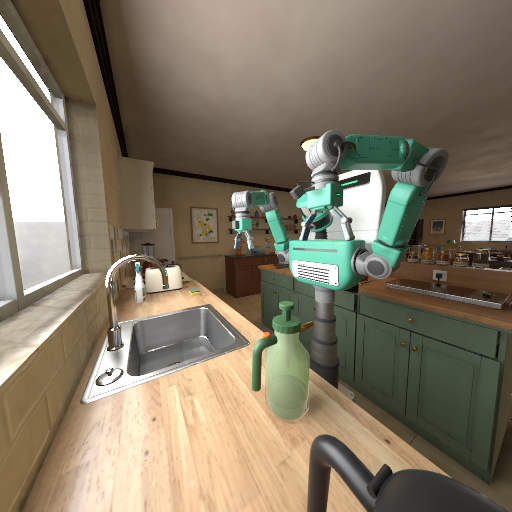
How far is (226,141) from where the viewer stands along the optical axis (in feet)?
8.645

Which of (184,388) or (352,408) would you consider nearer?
(352,408)

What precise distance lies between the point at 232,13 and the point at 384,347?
242.8 centimetres

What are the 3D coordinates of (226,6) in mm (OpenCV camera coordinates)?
(-175, -1484, 1099)

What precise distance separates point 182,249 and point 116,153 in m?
2.139

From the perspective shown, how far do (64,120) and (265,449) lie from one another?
173.2 cm

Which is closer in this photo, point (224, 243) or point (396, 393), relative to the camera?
point (396, 393)

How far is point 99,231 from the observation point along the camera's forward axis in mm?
1192

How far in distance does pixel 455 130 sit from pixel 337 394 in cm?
374.2

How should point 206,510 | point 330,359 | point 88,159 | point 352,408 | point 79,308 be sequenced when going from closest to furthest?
point 206,510
point 352,408
point 79,308
point 330,359
point 88,159

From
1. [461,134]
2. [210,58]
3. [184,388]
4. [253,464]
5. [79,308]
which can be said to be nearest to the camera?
[253,464]

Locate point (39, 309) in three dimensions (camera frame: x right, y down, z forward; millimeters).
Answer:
(-671, 166, 573)

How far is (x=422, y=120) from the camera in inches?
87.93

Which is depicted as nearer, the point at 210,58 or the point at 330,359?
the point at 330,359

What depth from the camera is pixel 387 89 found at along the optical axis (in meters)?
1.748

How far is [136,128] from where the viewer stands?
228.8 centimetres

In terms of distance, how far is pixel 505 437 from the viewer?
1.208 meters

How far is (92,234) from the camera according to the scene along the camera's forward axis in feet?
3.856

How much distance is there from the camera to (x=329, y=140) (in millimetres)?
413

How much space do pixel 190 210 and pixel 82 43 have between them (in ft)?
10.123

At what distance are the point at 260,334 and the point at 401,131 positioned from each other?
323.0 centimetres

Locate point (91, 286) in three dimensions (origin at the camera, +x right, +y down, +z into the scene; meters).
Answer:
(-0.755, 0.140, 0.848)

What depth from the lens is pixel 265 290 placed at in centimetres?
267.2
